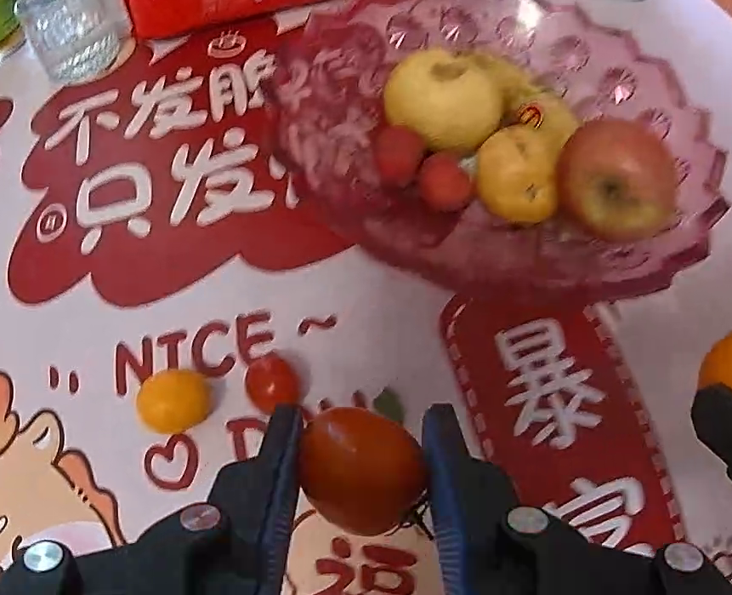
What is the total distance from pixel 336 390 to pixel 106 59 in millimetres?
365

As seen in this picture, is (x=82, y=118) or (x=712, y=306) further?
(x=82, y=118)

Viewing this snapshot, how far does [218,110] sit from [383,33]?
132mm

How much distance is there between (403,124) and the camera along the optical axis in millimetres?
292

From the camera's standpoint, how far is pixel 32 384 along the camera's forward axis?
0.253 m

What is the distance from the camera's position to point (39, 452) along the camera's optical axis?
0.234 meters

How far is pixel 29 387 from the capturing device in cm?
25.1

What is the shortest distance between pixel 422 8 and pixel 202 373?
0.285 metres

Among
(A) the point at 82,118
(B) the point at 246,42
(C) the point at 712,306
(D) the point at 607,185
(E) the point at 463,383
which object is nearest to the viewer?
(D) the point at 607,185

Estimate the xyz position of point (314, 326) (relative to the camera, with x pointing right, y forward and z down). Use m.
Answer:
(-0.027, 0.272, 0.015)

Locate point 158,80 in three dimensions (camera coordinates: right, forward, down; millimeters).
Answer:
(-169, 378, -177)

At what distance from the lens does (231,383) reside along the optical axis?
0.256 metres

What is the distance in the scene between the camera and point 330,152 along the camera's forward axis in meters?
0.283

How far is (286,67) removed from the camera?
0.277 m

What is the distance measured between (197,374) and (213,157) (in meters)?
0.162

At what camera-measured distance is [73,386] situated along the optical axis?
0.831 feet

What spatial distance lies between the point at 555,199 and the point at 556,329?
71 mm

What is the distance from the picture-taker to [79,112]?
36.2 cm

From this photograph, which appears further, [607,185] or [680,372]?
[680,372]

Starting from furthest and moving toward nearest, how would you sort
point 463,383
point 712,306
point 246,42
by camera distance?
point 246,42 > point 712,306 > point 463,383

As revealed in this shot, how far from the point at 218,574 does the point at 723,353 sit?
14.0 centimetres

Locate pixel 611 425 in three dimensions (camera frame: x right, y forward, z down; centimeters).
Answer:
(12.7, 24.4, 6.6)

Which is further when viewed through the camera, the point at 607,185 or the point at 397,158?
the point at 397,158
